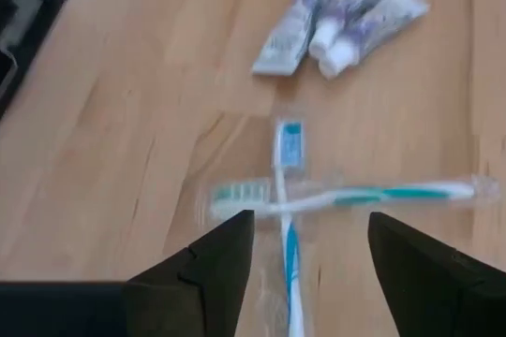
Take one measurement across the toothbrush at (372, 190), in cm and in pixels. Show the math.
Physical size ≈ 17.8 cm
Opposite edges: (213, 201), (495, 183)
Size in pixels = √((495 - 213)² + (201 - 183)²) = 283 px
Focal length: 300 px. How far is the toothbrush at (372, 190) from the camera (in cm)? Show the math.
Distance = focal length · physical size / size in pixels = 300 · 17.8 / 283 = 18.9 cm
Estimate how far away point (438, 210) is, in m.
0.19
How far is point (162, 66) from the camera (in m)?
0.23
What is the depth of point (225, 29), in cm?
24.0
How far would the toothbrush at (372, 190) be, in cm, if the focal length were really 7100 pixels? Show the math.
Distance = focal length · physical size / size in pixels = 7100 · 17.8 / 283 = 446.6 cm
